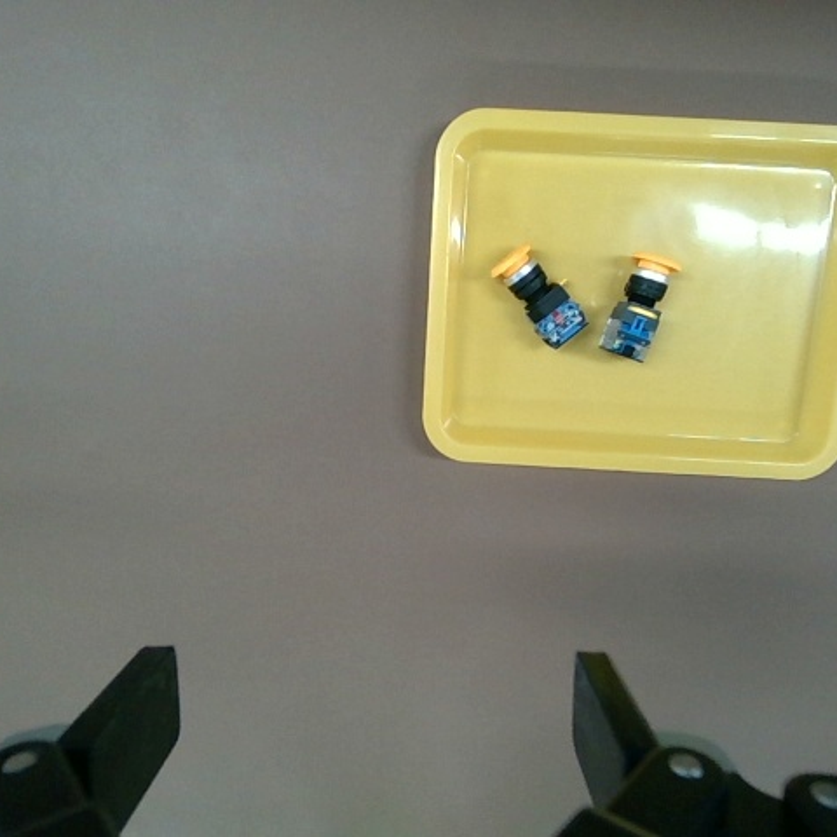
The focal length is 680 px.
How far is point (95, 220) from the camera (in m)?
0.54
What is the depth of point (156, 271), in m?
0.54
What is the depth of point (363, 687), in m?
0.60
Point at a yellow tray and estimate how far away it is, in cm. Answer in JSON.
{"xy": [768, 210], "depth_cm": 52.0}
